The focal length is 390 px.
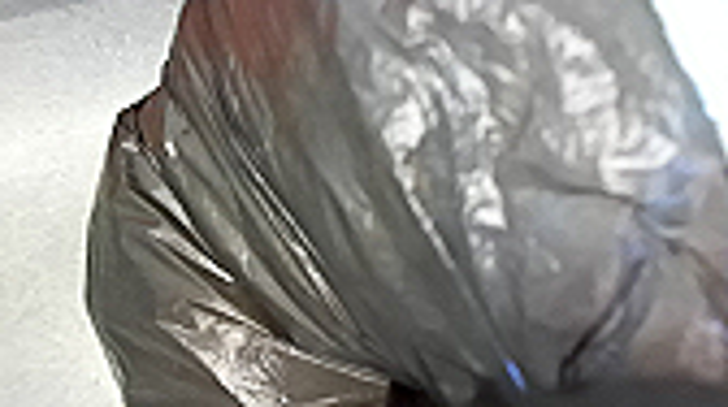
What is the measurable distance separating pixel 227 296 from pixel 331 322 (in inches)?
1.78

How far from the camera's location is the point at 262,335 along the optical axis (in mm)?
151

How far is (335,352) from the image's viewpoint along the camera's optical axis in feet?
0.472

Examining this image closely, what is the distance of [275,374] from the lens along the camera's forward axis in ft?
0.487

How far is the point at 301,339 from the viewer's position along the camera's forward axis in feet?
0.487

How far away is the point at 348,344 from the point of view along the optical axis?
0.462 ft

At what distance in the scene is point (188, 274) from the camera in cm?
16.1

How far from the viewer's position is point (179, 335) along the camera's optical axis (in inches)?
6.21

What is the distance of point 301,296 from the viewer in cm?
14.6

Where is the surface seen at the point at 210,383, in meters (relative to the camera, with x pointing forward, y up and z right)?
(0.153, -0.070, -0.060)

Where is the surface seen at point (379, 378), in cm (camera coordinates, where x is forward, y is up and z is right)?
(14.0, -6.3, 0.5)

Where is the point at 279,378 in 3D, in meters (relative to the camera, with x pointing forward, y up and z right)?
(0.148, -0.066, -0.032)

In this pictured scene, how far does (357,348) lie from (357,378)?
0.012m

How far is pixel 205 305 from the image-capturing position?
157mm
